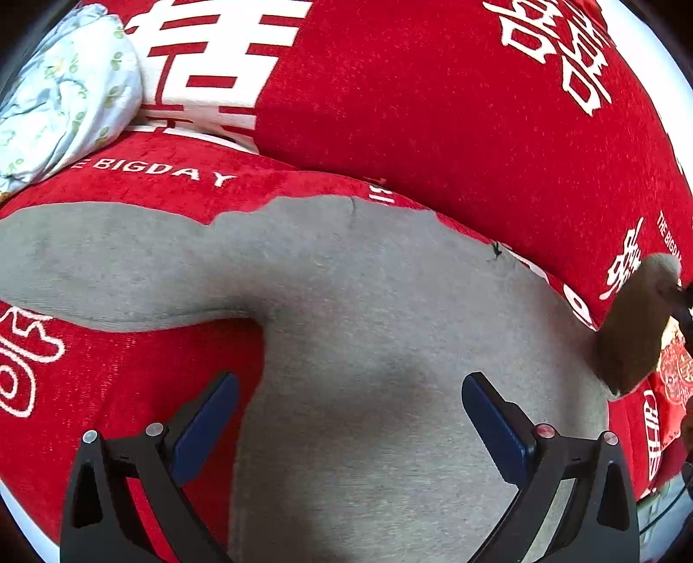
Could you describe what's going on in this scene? A grey long-sleeved garment is spread out on red fabric printed with white Chinese characters and English lettering. Two dark gripper fingers with blue pads reach in from the bottom, and another dark tool seems to be at the end of the sleeve on the right. A bunched pale cloth with a small green print sits in the upper left corner.
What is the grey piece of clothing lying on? It is lying on red fabric with white writing.
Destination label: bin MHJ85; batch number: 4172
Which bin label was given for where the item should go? Bin MHJ85
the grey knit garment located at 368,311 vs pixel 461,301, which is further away pixel 461,301
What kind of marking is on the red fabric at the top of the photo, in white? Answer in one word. Characters
